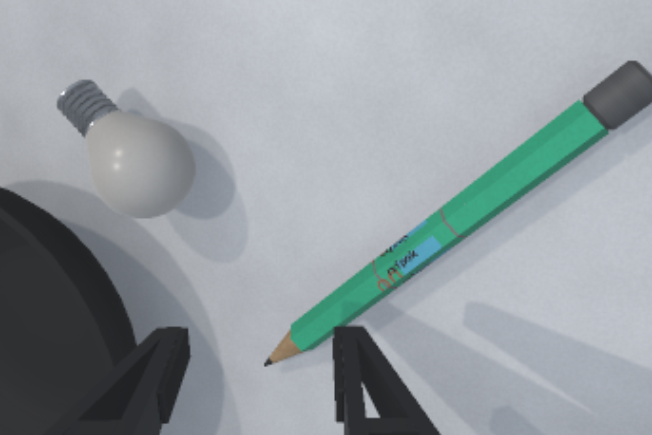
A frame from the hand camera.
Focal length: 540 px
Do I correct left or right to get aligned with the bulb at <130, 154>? Left
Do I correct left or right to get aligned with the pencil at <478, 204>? Right
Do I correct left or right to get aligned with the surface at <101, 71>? Left
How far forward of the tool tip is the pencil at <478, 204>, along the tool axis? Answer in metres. 0.026 m
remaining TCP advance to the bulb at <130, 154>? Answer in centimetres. 4.1 cm
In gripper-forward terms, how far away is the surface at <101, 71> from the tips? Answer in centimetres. 7.4 cm
